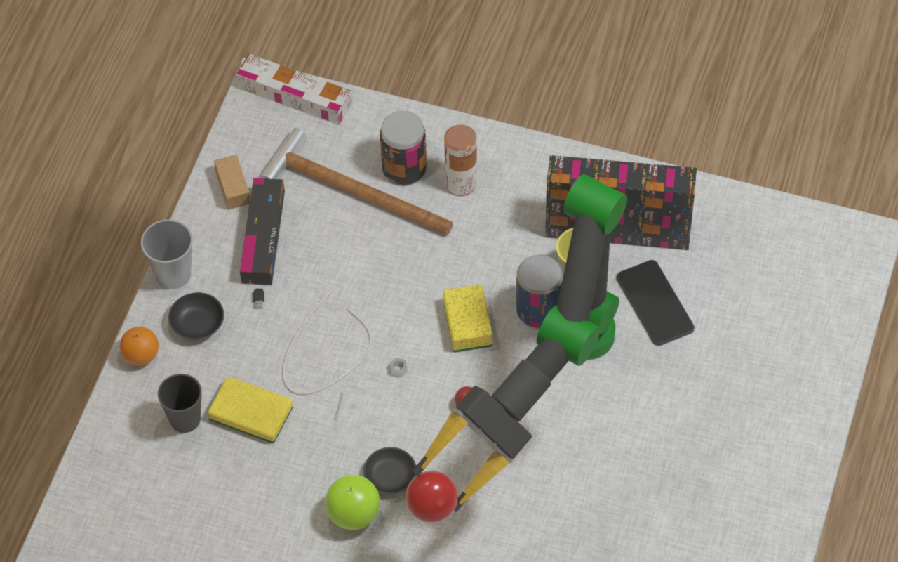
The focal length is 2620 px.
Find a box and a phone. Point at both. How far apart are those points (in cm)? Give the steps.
Box: pixel (232, 182), depth: about 432.7 cm
Phone: pixel (655, 302), depth: about 421.7 cm
Gap across the image: about 71.7 cm
Depth gap = 432.7 - 421.7 = 11.0 cm
Distance = sqrt(gap across the image^2 + depth gap^2) = sqrt(71.7^2 + 11.0^2) = 72.5 cm
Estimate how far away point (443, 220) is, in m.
4.288
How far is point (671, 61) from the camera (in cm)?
543.6
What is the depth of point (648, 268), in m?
4.252
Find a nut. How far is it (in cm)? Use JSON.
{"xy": [398, 371], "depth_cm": 414.9}
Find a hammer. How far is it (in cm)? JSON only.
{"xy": [348, 184], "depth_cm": 433.2}
